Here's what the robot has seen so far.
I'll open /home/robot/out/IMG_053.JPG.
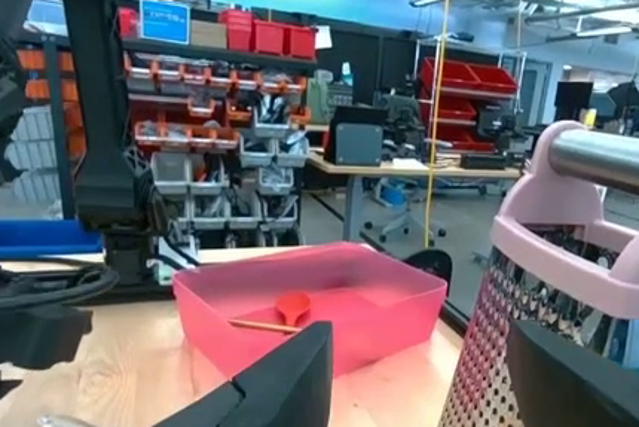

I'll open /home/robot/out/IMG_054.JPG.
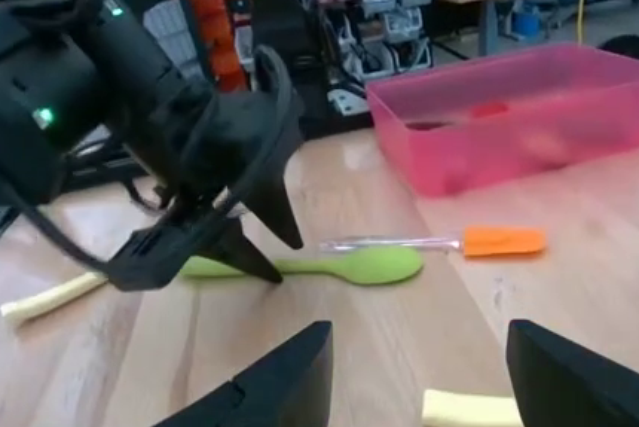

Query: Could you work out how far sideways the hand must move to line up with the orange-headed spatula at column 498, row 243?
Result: Seen from the wrist camera, the orange-headed spatula at column 498, row 243 is offset from the fingertips by 8.2 cm to the right.
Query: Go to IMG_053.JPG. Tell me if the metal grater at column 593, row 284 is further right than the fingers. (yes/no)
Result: yes
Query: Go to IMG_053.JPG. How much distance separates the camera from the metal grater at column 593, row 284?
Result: The metal grater at column 593, row 284 lies at roughly 18.3 cm from the camera.
